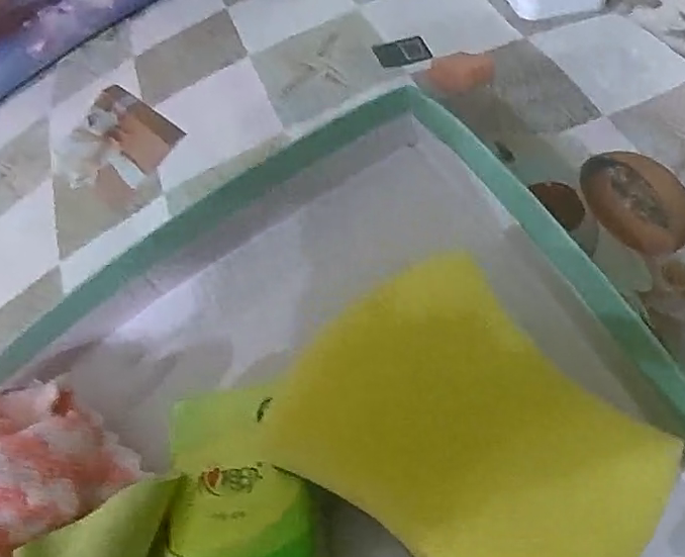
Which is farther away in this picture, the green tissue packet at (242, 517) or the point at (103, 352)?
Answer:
point at (103, 352)
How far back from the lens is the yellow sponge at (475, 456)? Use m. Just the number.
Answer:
0.145
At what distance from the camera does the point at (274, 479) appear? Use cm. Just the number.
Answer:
16.7
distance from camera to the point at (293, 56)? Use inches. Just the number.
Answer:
12.1
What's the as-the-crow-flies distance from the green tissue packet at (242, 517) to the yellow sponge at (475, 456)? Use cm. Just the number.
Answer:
6.8
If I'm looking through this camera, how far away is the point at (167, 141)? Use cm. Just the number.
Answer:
29.9
